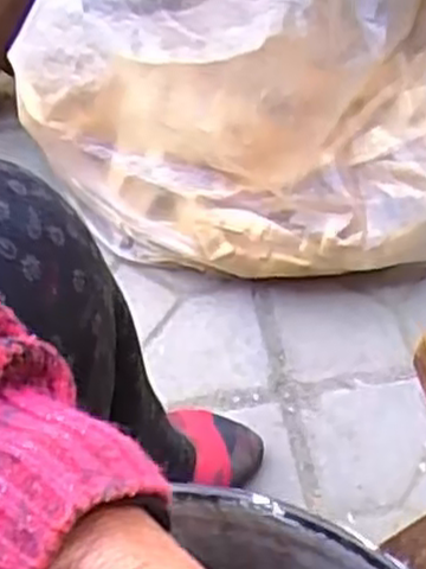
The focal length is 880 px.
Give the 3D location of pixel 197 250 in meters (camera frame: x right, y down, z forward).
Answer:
(-0.014, -0.031, 0.833)

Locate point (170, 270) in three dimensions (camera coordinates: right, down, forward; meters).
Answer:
(-0.041, -0.013, 0.882)

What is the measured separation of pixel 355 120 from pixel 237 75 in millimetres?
150

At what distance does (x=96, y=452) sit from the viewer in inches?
8.28

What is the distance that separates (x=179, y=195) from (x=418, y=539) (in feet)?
1.652

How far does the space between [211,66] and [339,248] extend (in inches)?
7.71

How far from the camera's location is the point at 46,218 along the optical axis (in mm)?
338

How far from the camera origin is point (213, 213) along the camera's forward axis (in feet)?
2.764

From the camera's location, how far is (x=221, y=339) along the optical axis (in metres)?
0.824

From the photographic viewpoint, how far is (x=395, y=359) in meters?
0.811

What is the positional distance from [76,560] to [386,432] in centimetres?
62.8

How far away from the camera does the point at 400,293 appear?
0.898 metres

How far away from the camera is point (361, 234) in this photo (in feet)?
2.624

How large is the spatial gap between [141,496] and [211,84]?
63.9 centimetres

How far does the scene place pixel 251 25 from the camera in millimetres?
773

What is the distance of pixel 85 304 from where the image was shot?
0.347m

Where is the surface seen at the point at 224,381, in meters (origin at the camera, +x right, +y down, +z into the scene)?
(0.010, 0.089, 0.805)

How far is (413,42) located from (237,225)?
0.284 metres
